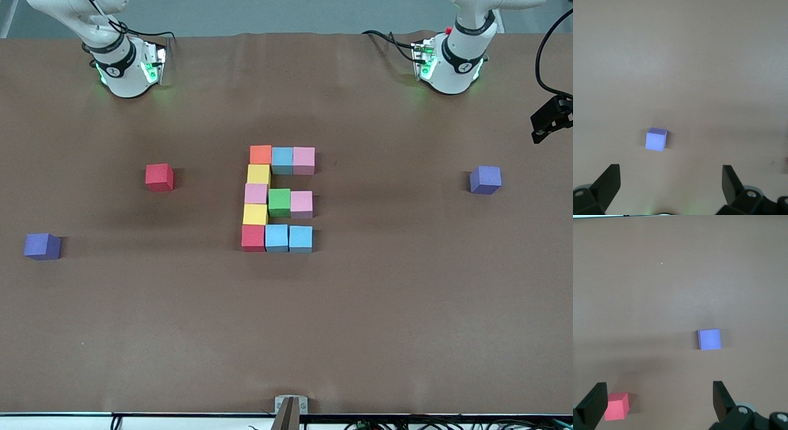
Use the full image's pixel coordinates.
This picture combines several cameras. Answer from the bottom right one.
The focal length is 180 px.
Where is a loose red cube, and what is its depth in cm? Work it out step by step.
Location: (616, 405)
Opposite edges: (617, 393), (617, 419)
Span in the image = 419 - 393 = 26 px
Physical span: about 8.1 cm
Depth = focal length * physical span / span in the image = 180 * 8.1 / 26 = 56.1 cm
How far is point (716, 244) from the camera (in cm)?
59.9
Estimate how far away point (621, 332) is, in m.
0.61
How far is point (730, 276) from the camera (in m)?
0.60
